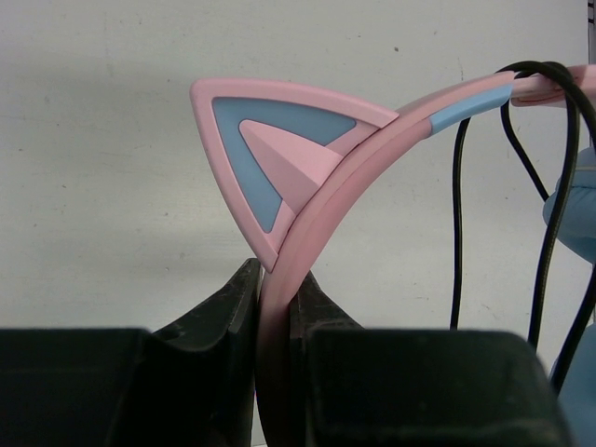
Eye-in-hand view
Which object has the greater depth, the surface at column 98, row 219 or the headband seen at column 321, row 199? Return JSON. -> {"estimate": "surface at column 98, row 219"}
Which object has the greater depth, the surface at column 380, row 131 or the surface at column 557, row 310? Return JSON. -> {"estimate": "surface at column 557, row 310"}
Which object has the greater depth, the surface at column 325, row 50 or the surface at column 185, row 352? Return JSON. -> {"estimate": "surface at column 325, row 50"}
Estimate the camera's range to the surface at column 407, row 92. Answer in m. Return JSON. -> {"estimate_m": 0.481}
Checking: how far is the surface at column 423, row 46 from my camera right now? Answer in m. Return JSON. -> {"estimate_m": 0.493}
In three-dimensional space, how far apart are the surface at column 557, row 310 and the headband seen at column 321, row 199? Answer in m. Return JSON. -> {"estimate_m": 0.635}
